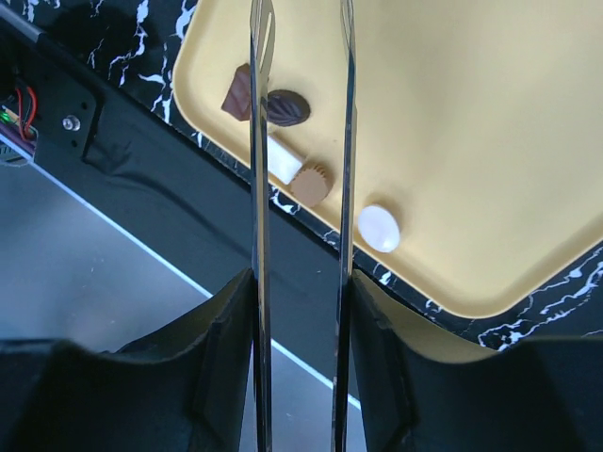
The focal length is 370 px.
Judging by eye, the flat orange plastic tray seen at (471, 141) is 24.4 centimetres from the camera.
From the viewpoint of this photo, the spot at pixel (92, 304) is 43.1 centimetres away.
The range from the camera to the spot at pixel (366, 356) is 10.5 centimetres.
Looking through the camera, the spot at pixel (354, 228) is about 29.0 centimetres away.
